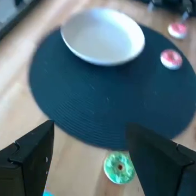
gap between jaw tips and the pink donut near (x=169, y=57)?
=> About 38.8 centimeters straight-line.
